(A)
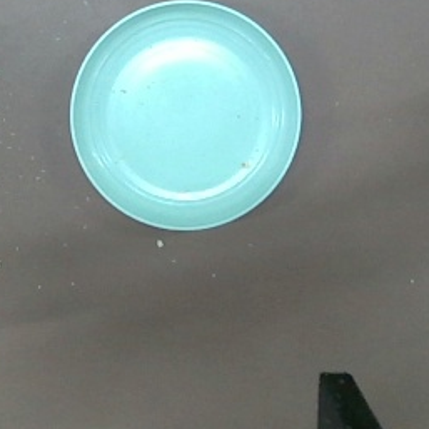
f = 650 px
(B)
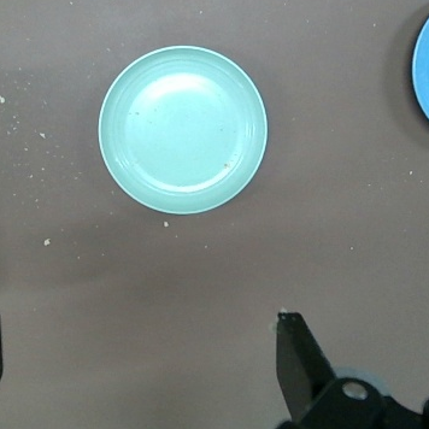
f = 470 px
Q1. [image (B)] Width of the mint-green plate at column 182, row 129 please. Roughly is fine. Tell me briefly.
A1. The true width of the mint-green plate at column 182, row 129 is 20 cm.

